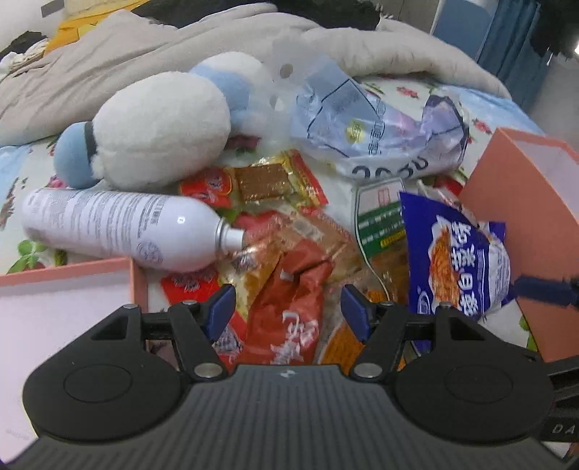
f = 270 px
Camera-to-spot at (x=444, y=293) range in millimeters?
175 mm
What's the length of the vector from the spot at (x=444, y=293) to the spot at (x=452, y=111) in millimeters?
224 mm
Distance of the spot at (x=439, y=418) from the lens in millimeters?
39 mm
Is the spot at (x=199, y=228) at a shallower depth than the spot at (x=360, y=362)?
no
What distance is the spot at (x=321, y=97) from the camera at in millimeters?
308 mm
